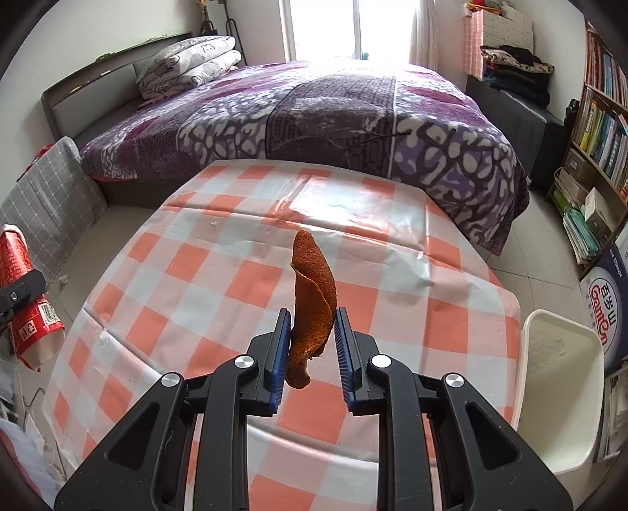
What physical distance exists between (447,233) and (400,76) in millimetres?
811

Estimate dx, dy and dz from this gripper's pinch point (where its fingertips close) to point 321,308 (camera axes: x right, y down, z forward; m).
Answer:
(0.002, -0.014, -0.023)

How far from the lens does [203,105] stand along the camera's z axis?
58.9cm

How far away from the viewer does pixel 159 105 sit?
993mm

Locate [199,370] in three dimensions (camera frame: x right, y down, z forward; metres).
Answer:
(-0.121, 0.119, 0.215)

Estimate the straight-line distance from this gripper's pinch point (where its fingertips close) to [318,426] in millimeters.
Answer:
124

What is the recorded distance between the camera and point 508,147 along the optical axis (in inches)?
13.29

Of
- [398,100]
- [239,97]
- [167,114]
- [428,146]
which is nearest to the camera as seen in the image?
[428,146]

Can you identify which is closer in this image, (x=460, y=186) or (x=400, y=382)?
(x=400, y=382)

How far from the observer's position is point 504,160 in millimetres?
334

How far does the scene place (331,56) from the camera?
1836 mm

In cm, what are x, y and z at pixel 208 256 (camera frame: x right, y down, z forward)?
(-14.4, 0.0, 31.0)

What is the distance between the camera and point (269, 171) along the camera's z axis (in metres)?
0.43

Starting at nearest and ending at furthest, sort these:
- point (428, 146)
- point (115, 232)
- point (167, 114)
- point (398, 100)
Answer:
point (428, 146)
point (398, 100)
point (167, 114)
point (115, 232)

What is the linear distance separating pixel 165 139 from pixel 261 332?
0.63 meters

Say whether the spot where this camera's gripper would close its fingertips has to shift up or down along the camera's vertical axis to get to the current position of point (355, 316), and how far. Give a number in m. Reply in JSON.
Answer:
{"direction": "down", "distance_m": 0.025}

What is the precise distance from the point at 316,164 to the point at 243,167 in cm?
15.1

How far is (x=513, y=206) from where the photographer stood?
1.217ft

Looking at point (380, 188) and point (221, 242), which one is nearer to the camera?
point (221, 242)

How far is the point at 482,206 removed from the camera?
0.37 metres

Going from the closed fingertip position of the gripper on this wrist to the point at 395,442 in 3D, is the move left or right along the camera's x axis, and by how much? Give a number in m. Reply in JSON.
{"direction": "right", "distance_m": 0.018}

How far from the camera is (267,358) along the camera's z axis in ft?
0.26

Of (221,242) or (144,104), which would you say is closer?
(221,242)

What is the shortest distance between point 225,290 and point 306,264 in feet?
0.63

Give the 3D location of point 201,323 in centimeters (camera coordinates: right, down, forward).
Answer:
(-13.0, 7.6, 25.0)

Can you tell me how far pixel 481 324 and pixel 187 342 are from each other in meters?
0.33

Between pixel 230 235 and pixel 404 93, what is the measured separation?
0.57 meters
